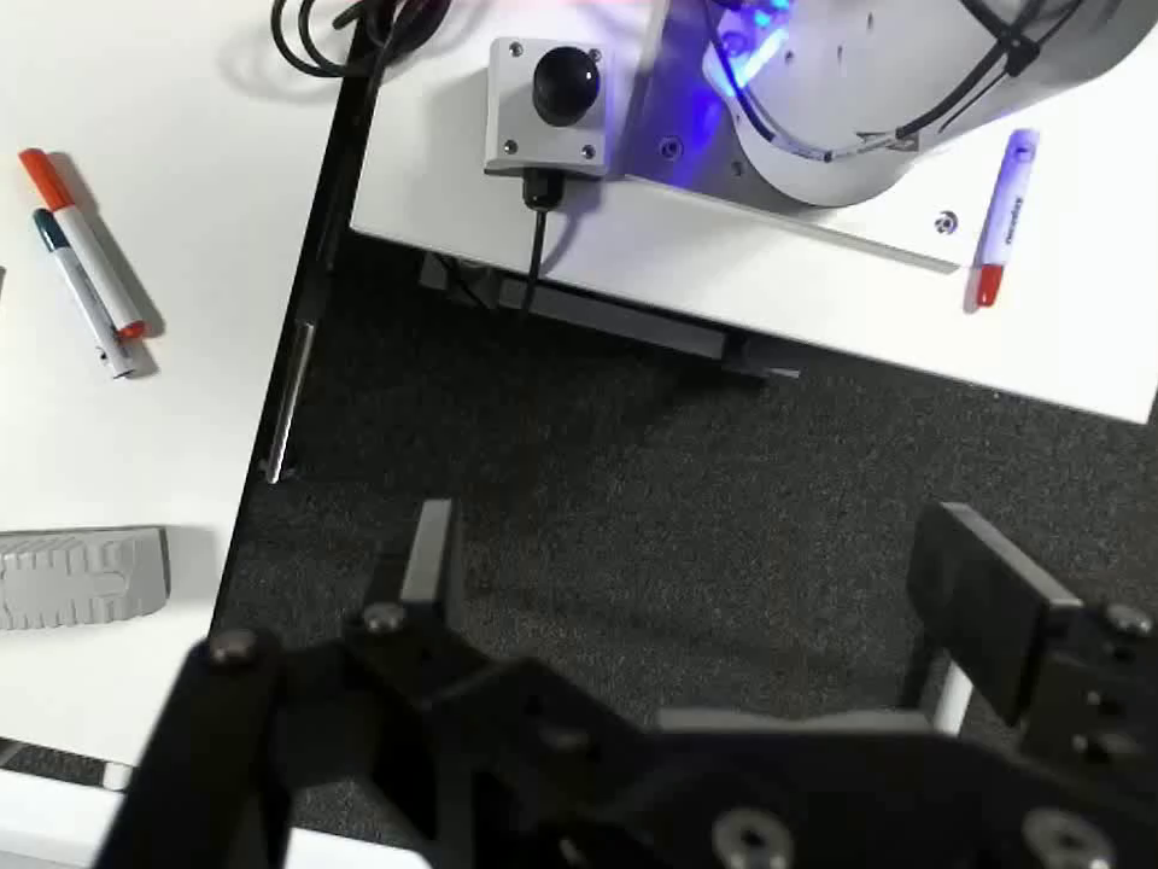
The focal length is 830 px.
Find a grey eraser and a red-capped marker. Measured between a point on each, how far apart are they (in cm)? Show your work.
Grey eraser: pixel (31, 577), depth ~ 54.1 cm
Red-capped marker: pixel (122, 311), depth ~ 56.4 cm
Gap across the image ~ 18.4 cm
Depth gap = 56.4 - 54.1 = 2.3 cm
Distance = sqrt(gap across the image**2 + depth gap**2) = sqrt(18.4**2 + 2.3**2) = 18.5 cm
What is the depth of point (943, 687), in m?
1.433
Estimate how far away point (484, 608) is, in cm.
138.5
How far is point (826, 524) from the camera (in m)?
1.405
